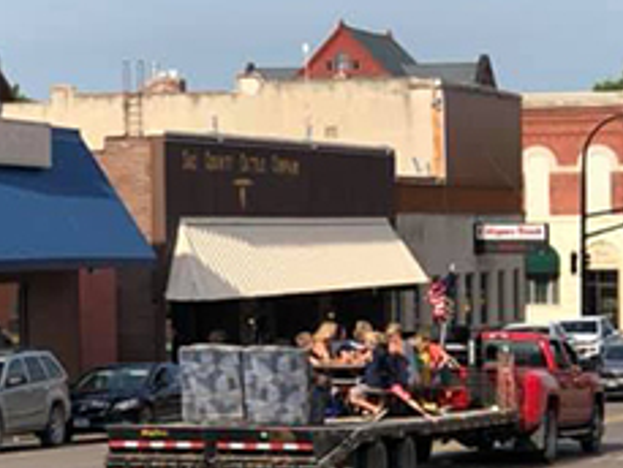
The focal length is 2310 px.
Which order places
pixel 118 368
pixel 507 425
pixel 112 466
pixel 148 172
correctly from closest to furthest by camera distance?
1. pixel 112 466
2. pixel 507 425
3. pixel 118 368
4. pixel 148 172

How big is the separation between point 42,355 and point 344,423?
50.2 feet

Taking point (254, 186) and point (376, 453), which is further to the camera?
point (254, 186)

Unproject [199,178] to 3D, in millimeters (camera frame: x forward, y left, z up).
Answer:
(57138, 2732, 1372)

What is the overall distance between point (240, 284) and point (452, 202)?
21724 millimetres

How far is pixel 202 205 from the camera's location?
57.3m

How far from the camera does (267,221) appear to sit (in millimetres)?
60394

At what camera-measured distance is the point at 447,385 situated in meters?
28.8

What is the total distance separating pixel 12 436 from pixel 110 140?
1801cm

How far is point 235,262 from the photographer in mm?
57344

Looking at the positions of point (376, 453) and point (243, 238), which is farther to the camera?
point (243, 238)

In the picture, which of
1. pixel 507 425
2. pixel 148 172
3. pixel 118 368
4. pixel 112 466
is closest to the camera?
pixel 112 466

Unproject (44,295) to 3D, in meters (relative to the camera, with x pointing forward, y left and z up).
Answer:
(50.37, 5.73, -1.32)

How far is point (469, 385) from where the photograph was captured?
96.1 feet

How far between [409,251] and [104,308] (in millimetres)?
19002

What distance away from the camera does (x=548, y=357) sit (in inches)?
1341

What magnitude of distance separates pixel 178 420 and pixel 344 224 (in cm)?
3998

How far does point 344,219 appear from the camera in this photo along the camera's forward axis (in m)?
65.9

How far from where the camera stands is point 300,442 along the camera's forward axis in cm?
2459

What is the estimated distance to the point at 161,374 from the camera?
141 ft

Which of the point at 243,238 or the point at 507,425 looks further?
the point at 243,238

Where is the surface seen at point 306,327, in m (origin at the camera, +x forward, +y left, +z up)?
(63.91, 0.15, -2.59)

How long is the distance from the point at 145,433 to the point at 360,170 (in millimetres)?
42274
